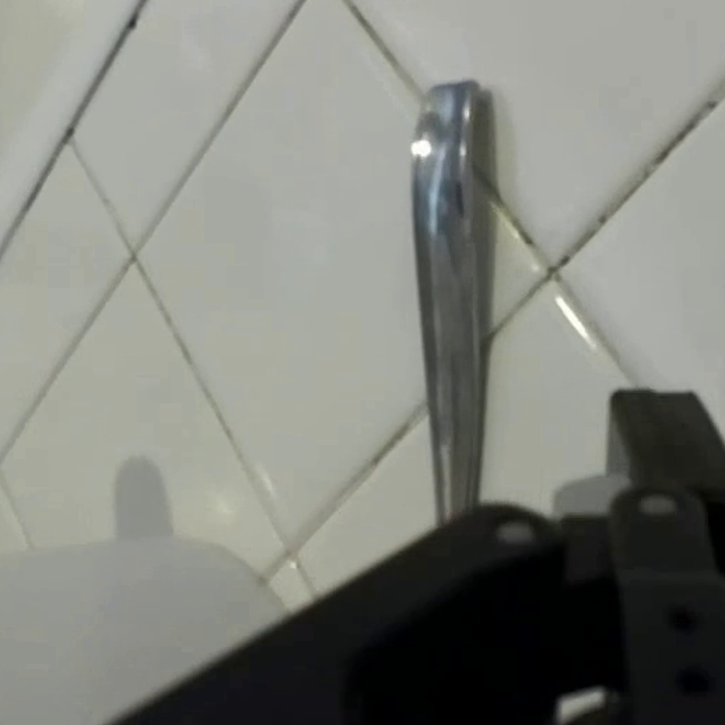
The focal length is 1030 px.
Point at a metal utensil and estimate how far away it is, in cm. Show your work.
Pixel: (448, 303)
Edges: (420, 301), (489, 300)
Apparent size = √((489 - 420)² + (301 - 300)²) = 69 px
Real size ≈ 1.6 cm
Distance from the camera = focal length × real size / apparent size = 1030 × 1.6 / 69 = 23.9 cm
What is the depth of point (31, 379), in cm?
35.9
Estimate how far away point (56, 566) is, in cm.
26.5
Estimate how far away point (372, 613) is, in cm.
10.5
